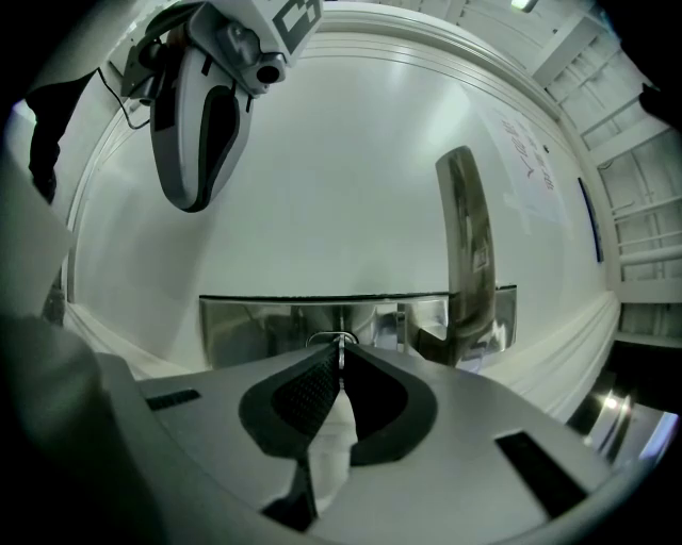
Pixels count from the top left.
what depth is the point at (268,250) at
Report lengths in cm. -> 11.8
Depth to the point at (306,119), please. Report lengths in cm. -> 12.6
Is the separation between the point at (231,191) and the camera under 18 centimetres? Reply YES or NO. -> YES
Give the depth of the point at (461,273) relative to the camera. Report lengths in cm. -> 6.6
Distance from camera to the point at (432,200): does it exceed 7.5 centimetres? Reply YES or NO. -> YES
